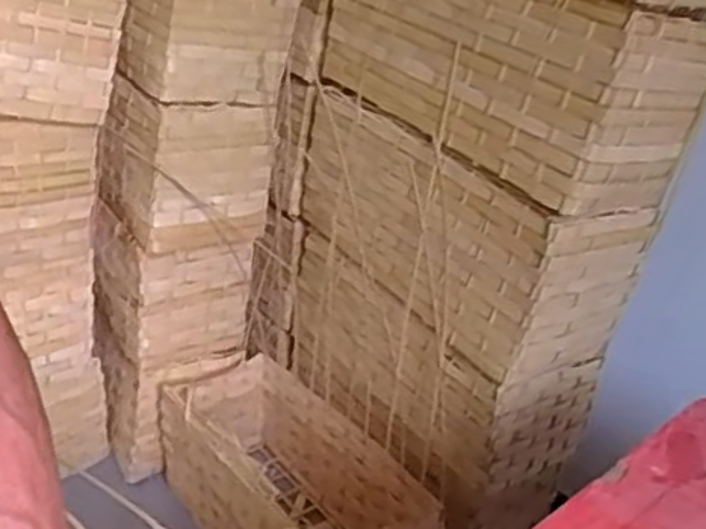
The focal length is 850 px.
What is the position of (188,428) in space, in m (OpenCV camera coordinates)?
(-0.227, 0.226, 1.153)

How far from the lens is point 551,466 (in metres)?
1.10

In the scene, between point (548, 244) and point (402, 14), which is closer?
point (548, 244)

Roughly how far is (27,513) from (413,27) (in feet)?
2.54

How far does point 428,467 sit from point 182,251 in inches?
17.15

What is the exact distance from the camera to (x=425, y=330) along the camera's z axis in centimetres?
104.9

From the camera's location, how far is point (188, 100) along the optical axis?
104.0 cm

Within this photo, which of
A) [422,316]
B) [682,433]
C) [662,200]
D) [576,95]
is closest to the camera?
[682,433]

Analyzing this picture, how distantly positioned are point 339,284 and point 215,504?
1.124ft

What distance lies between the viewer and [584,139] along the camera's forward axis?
809mm

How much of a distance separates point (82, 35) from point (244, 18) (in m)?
0.20

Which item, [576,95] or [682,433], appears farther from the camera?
[576,95]

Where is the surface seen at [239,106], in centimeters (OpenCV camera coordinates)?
(-14.7, -20.5, 108.9)

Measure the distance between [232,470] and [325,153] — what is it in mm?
435

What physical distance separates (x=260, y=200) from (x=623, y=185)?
49.7cm

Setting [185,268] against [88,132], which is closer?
[88,132]

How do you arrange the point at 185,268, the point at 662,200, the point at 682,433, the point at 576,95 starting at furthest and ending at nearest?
1. the point at 185,268
2. the point at 662,200
3. the point at 576,95
4. the point at 682,433

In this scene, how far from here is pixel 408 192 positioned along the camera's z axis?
1.03m

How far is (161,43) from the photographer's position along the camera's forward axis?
3.296 ft

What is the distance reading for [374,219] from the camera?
1092mm

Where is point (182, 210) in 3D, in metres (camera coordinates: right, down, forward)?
(-0.222, -0.070, 1.089)

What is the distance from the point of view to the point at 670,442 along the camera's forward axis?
709 mm

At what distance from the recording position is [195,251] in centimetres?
115.5
